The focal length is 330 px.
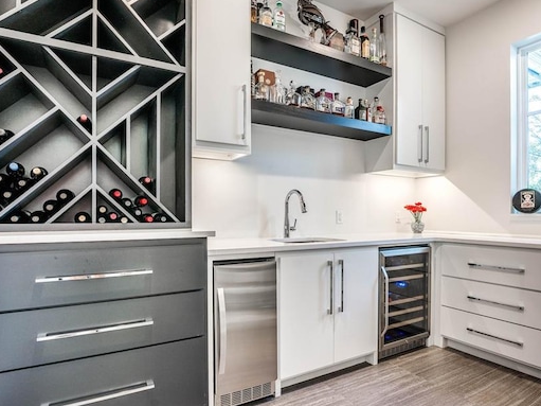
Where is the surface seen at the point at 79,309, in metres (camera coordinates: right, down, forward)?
(-0.82, 0.46, 1.44)

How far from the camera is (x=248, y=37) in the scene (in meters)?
2.06

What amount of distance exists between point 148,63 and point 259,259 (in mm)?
1221

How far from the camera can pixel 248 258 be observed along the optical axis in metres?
1.87

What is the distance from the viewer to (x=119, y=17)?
1.84 m

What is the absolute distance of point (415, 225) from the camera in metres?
3.02

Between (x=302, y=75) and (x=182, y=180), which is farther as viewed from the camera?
(x=302, y=75)

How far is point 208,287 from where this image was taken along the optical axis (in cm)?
173

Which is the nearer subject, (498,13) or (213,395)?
(213,395)

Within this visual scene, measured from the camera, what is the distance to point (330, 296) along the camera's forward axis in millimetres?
2152

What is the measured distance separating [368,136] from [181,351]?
7.28 ft

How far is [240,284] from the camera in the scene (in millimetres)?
1822

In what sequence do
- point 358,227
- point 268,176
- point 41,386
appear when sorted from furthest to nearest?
point 358,227 > point 268,176 > point 41,386

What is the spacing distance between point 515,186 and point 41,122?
10.9 ft

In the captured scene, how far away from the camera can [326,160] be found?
285cm

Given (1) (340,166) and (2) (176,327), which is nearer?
(2) (176,327)

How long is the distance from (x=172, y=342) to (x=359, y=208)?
6.60ft

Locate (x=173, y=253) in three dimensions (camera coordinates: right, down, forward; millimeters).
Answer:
(-472, 245, 1619)

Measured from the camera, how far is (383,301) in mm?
2406

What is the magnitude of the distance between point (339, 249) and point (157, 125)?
135 centimetres

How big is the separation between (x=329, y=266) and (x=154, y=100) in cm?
147

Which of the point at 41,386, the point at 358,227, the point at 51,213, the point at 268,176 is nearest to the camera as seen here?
the point at 41,386

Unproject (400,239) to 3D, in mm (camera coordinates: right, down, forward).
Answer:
(973, 267, 2519)
